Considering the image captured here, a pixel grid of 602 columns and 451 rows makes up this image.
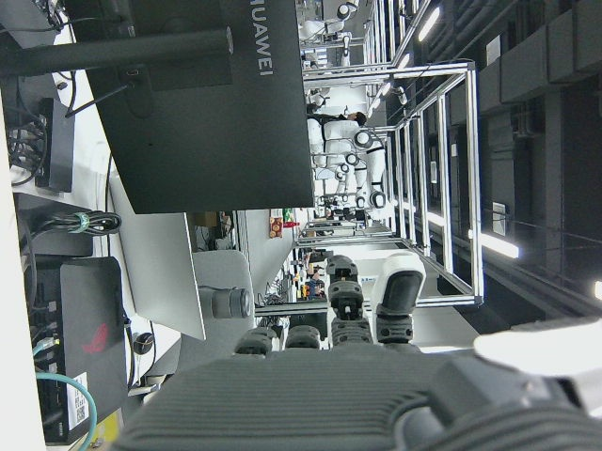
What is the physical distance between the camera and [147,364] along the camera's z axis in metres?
0.961

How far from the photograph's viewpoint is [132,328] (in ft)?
2.899

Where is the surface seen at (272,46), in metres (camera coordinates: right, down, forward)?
(-0.040, -0.246, 0.587)

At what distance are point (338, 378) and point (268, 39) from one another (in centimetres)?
57.2

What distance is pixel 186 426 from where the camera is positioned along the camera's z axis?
82 mm

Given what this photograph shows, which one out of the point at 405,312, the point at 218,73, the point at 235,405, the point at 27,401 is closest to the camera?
the point at 235,405

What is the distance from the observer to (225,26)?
571mm

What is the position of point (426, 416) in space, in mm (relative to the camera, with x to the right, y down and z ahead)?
(22, 33, 76)

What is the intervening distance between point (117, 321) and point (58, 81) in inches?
16.40

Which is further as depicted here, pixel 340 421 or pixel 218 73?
pixel 218 73

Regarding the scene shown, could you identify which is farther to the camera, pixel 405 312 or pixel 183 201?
pixel 183 201

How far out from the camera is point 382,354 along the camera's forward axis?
0.099m

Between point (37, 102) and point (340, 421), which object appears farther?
point (37, 102)

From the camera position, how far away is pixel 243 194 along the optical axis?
704 mm

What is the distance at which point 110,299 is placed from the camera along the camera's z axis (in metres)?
0.750

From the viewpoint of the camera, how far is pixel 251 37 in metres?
0.585

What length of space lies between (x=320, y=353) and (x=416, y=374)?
0.075ft

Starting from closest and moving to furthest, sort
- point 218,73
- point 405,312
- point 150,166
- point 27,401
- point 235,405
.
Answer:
point 235,405, point 405,312, point 27,401, point 218,73, point 150,166

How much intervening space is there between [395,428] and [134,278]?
87.8 cm

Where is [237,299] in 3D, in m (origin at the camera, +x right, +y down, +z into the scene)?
(-0.157, 0.171, 1.059)

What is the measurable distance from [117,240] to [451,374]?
88.8 cm

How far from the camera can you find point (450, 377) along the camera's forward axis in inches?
3.02

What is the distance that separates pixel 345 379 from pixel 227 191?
637 millimetres
